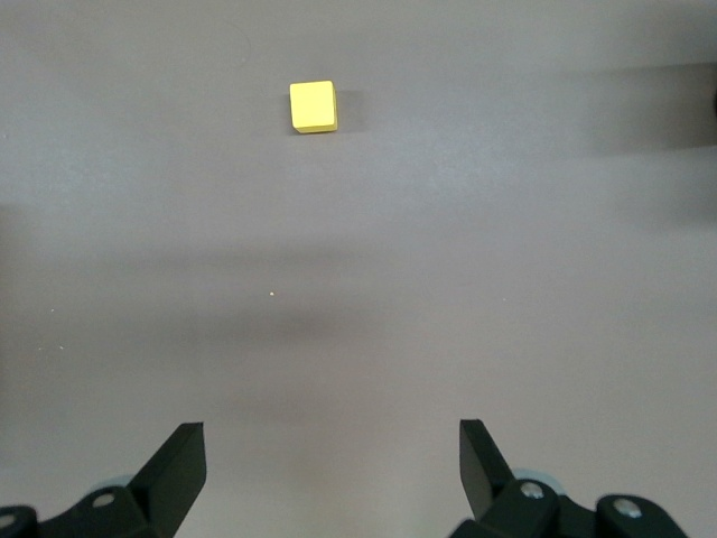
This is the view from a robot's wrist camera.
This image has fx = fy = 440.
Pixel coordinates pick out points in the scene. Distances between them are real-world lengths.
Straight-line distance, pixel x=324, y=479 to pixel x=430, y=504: 6.3 inches.
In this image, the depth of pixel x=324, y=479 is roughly 24.8 inches.
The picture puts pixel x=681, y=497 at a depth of 24.2 inches.
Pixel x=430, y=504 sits 24.8 inches from the camera.
